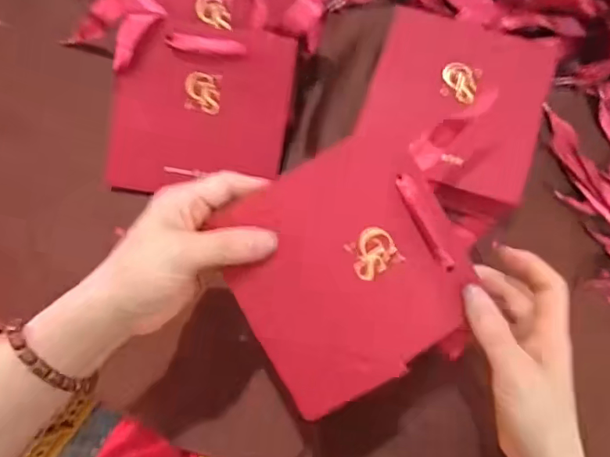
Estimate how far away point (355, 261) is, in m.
0.301
